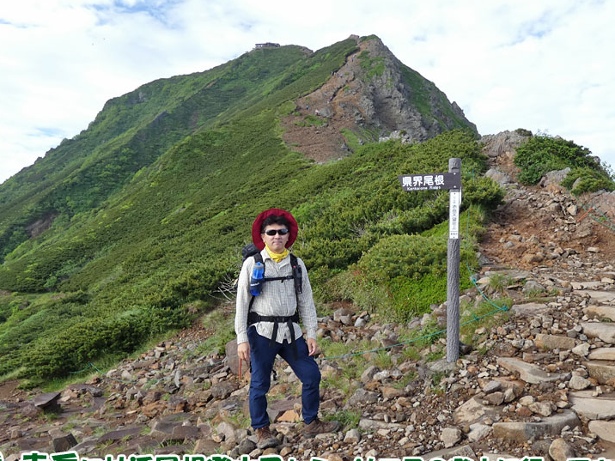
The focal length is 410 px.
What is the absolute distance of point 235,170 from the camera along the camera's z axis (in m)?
34.8

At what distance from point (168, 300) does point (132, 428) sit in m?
5.76

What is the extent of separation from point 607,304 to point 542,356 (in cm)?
163

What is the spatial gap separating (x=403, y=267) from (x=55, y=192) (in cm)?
4994

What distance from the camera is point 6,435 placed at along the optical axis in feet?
23.9

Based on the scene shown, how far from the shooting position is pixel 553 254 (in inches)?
331

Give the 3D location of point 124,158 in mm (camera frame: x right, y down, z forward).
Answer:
(-23371, -9330, 54061)

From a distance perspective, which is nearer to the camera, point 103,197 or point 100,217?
point 100,217

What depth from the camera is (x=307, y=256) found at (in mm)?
10653

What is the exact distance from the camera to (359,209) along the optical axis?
13.3 meters

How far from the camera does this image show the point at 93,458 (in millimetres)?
5223

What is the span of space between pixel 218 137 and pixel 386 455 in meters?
42.0

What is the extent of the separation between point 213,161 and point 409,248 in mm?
32776

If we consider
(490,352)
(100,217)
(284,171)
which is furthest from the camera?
(100,217)

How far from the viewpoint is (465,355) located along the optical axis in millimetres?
5515

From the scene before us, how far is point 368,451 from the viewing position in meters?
4.08

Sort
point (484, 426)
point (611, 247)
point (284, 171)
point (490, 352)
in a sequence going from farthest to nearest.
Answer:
point (284, 171) > point (611, 247) > point (490, 352) > point (484, 426)

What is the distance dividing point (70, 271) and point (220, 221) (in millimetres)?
12357

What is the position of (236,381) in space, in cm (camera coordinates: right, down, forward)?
(-122, 263, 739)

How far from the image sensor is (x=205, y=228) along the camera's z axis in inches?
920

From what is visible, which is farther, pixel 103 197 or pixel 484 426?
pixel 103 197

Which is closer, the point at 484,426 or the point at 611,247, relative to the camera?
the point at 484,426

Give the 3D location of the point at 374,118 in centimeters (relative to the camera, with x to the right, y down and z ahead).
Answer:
(710, -1195, 4276)
